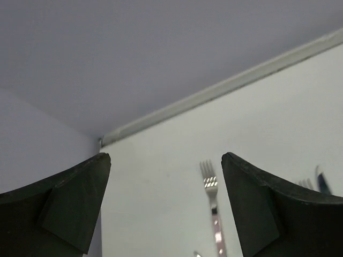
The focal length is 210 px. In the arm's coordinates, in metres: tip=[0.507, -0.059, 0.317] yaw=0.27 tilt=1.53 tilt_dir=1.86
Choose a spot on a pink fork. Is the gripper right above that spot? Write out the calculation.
Pink fork: pixel (213, 207)
Where the gripper would land: (234, 231)
Gap right in the picture ≈ -0.031 m
Gap up in the picture ≈ 0.044 m
Picture right, in the arm's axes = (cos(yaw), sin(yaw)) = (cos(0.27), sin(0.27)) = (0.964, 0.267)
Picture up, in the arm's axes = (-sin(yaw), cos(yaw)) = (-0.267, 0.964)
Move = gap right * picture right + gap up * picture up = -0.031 * (0.964, 0.267) + 0.044 * (-0.267, 0.964) = (-0.042, 0.034) m
New position = tip + move = (0.507, -0.059) + (-0.042, 0.034) = (0.465, -0.025) m
Length of the move = sqrt((-0.042)^2 + 0.034^2) = 0.054 m
Lined up (within 0.02 m)? 0.054 >= 0.02, so no
